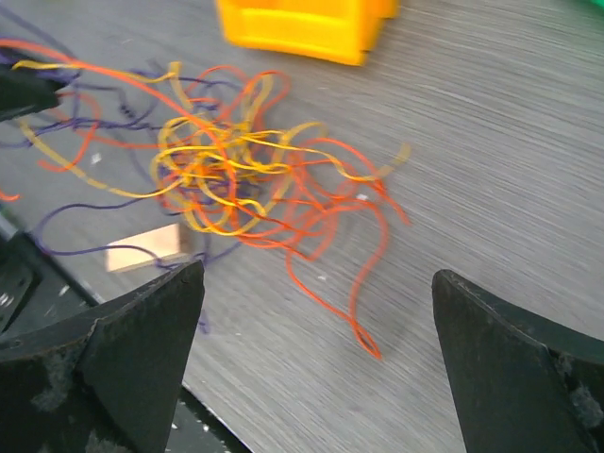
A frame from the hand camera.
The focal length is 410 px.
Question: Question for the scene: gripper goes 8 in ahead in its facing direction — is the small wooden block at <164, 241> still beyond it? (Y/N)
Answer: N

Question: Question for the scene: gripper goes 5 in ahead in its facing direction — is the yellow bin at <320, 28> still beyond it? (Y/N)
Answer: Y

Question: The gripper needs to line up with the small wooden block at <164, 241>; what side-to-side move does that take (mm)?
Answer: Left: 124 mm

